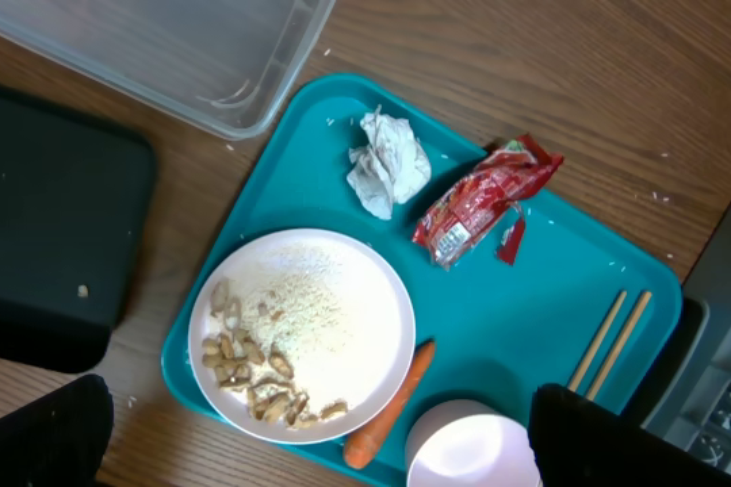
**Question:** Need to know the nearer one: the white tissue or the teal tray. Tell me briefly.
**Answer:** Going with the white tissue.

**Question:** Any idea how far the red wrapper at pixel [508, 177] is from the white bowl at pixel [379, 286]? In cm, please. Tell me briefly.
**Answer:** Best guess: 13.6cm.

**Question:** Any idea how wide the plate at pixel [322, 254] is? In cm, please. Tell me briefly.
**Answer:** Best guess: 18.6cm.

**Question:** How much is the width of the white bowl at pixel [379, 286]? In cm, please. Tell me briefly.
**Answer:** 18.4cm

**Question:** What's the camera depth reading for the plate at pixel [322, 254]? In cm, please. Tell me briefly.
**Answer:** Around 36.1cm.

